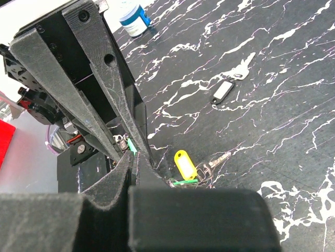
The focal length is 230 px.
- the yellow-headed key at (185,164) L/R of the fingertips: right
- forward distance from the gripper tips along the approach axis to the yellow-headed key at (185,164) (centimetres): 8.0
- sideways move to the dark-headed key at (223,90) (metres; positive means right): 0.127
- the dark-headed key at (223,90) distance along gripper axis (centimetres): 18.0
